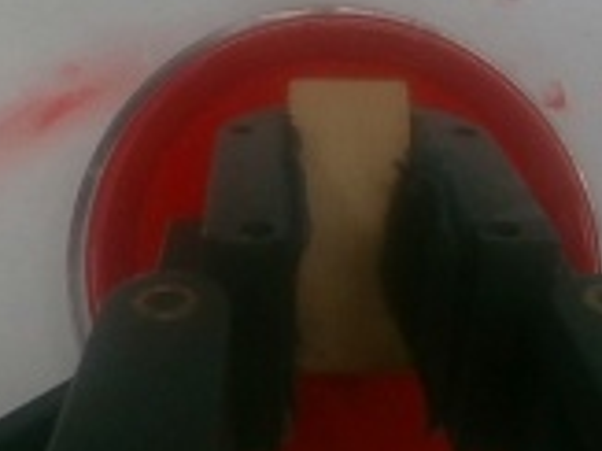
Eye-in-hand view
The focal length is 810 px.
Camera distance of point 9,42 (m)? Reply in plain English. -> Looking through the camera, point 9,42 is about 0.132 m away.
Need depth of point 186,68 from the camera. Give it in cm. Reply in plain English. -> In this image, the depth of point 186,68 is roughly 11.9 cm.
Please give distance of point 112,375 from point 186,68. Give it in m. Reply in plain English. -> Point 112,375 and point 186,68 sit about 0.065 m from each other.
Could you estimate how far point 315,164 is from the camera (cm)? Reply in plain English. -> The camera sees point 315,164 at a depth of 10.1 cm.
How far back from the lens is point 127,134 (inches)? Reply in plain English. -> Along the camera's viewing axis, point 127,134 is 4.6 in out.
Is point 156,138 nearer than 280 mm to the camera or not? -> yep
